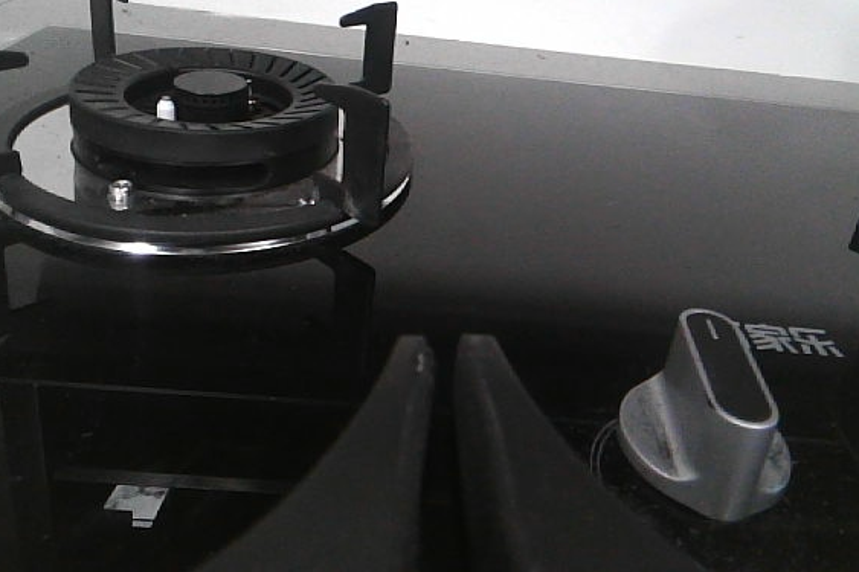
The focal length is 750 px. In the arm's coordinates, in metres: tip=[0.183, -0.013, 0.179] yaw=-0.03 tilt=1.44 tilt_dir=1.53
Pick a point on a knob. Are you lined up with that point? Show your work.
Knob: at (707, 414)
Spot straight below the gripper: below the picture
Offset right in the picture ≈ 0.066 m
Offset up in the picture ≈ 0.044 m
Picture right, in the arm's axes = (cos(yaw), sin(yaw)) = (cos(-0.03), sin(-0.03)) = (1.000, -0.030)
Picture up, in the arm's axes = (-sin(yaw), cos(yaw)) = (0.030, 1.000)
Move = offset right × picture right + offset up × picture up = 0.066 × (1.000, -0.030) + 0.044 × (0.030, 1.000) = (0.067, 0.042) m
Target = tip + move = (0.183, -0.013) + (0.067, 0.042) = (0.250, 0.029) m
Length of the move = √(0.067² + 0.042²) = 0.079 m
Lined up (within 0.02 m)? 0.079 ≥ 0.02, so no
